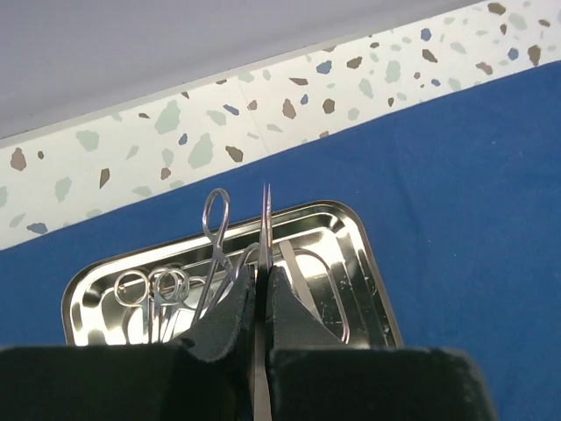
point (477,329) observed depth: 0.29 meters.
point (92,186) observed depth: 0.29 meters.
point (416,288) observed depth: 0.30 meters.
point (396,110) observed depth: 0.34 meters.
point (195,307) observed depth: 0.27 meters.
